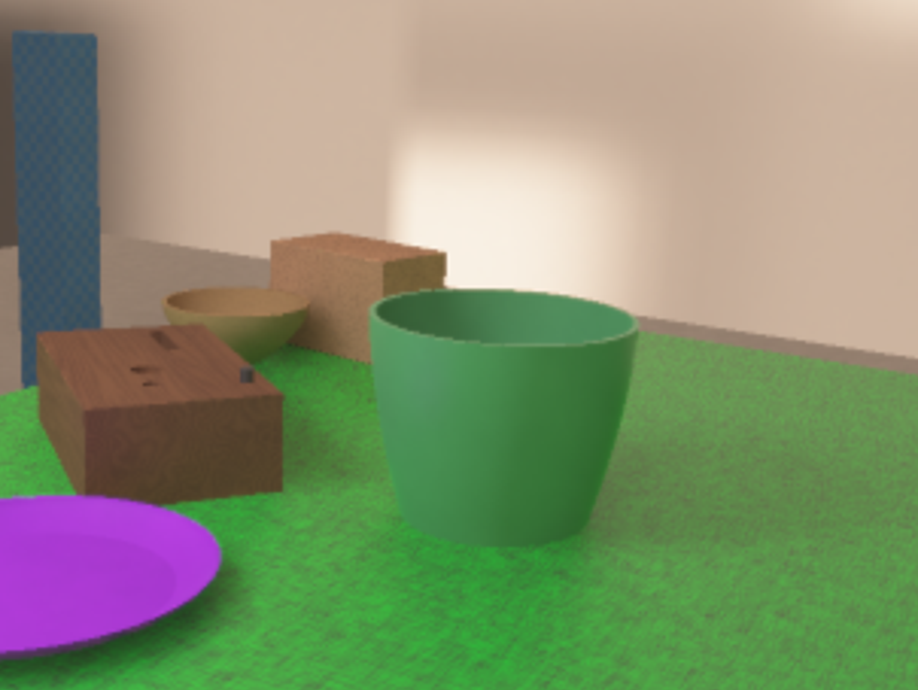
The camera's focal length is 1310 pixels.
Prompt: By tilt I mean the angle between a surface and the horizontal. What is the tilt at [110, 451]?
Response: 90°.

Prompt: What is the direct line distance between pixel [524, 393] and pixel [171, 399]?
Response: 8.3 in.

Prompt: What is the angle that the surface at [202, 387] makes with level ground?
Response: 2°.

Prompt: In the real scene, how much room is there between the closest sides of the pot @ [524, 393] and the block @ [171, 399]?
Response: 2.3 in.

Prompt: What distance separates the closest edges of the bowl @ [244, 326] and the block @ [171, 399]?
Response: 3.0 in.

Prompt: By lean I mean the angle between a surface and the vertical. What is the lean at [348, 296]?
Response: 0°.

